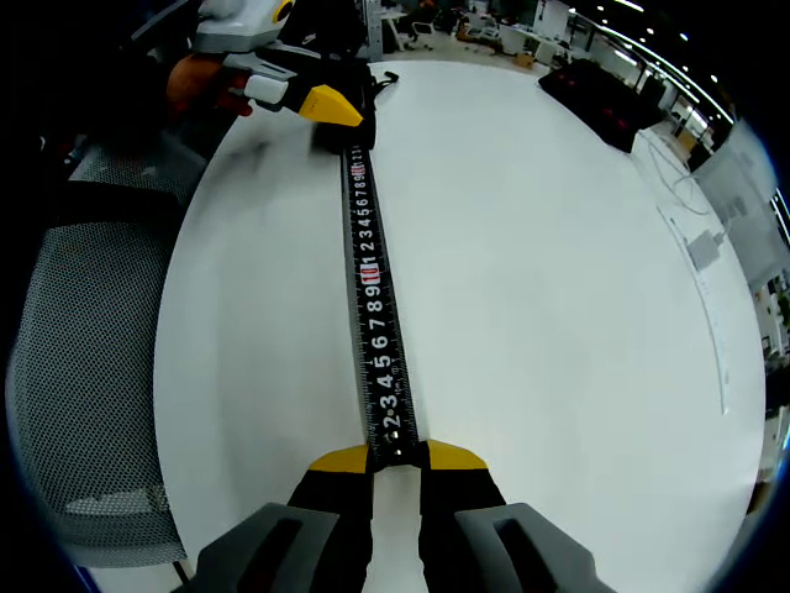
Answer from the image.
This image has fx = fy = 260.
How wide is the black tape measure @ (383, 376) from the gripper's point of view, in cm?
Approximately 2.2 cm
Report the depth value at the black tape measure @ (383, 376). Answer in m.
Approximately 0.118 m
